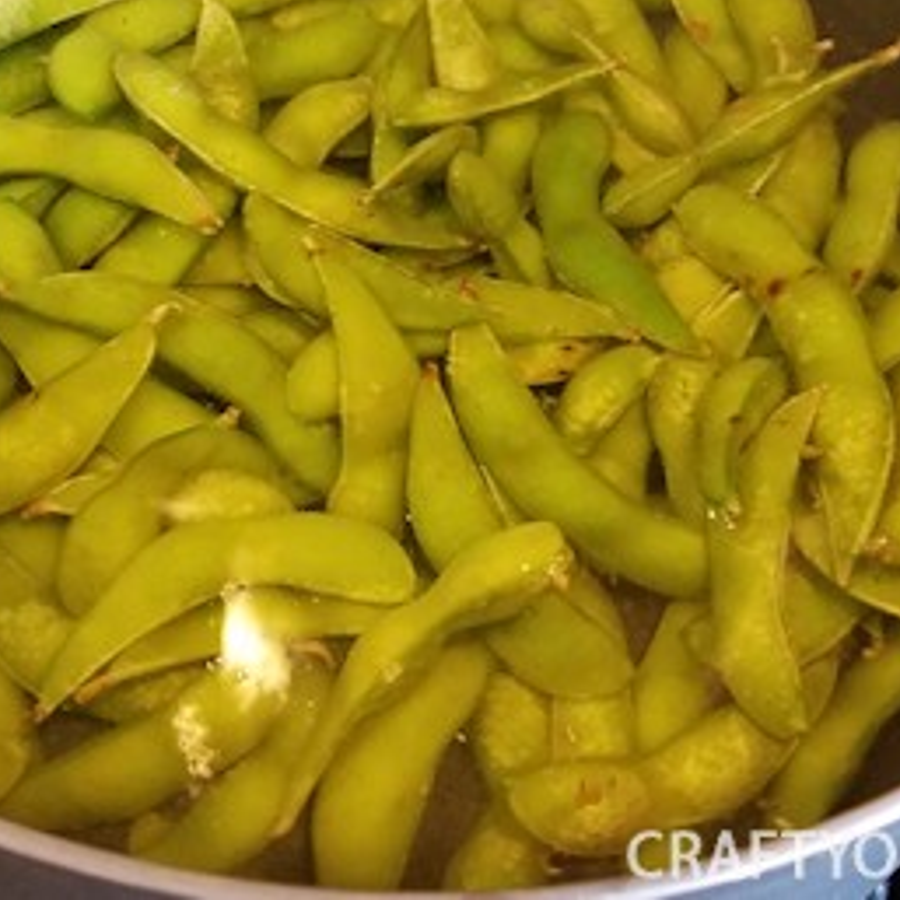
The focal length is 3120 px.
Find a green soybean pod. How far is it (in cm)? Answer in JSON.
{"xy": [222, 569], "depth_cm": 45.4}
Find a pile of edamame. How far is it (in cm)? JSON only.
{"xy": [327, 365], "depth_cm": 48.3}
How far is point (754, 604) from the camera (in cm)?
46.0
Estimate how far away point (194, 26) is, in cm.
52.9
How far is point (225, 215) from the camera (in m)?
0.51
